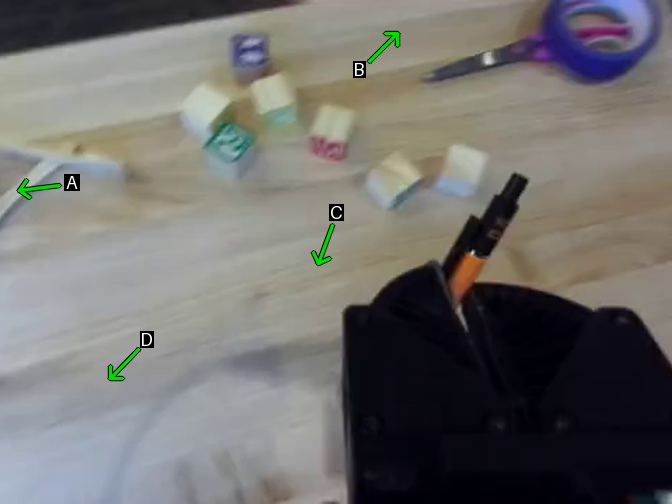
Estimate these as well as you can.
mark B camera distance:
48.8 centimetres
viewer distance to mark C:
41.1 centimetres
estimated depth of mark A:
41.7 centimetres
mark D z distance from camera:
37.4 centimetres
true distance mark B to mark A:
36.2 centimetres
